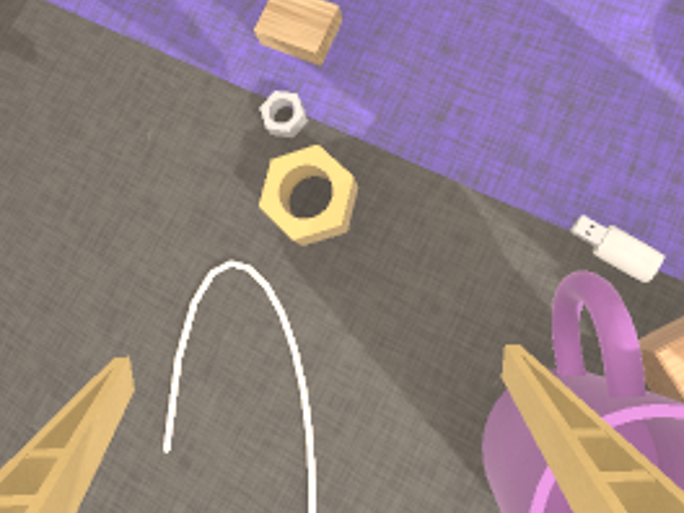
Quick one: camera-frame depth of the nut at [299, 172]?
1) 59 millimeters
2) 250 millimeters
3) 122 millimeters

2) 250 millimeters

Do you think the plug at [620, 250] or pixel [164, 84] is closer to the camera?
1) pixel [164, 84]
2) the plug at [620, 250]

2) the plug at [620, 250]

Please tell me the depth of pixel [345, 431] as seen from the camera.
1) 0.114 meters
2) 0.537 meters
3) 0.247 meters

3) 0.247 meters

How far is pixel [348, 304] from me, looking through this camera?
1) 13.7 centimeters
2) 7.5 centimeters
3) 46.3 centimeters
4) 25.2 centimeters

4) 25.2 centimeters

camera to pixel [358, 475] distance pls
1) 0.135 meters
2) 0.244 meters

2) 0.244 meters

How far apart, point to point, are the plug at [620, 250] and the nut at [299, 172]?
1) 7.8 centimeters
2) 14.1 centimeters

2) 14.1 centimeters

